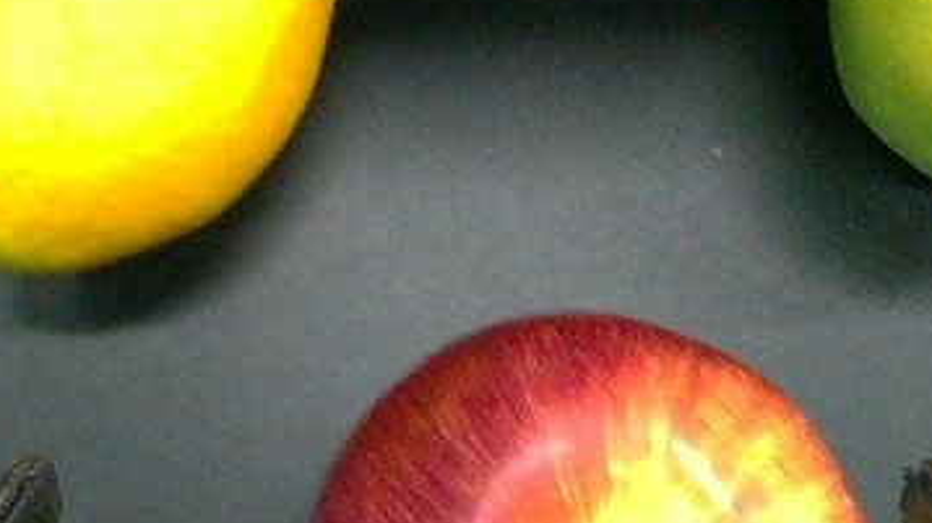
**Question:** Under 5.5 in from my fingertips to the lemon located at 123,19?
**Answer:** yes

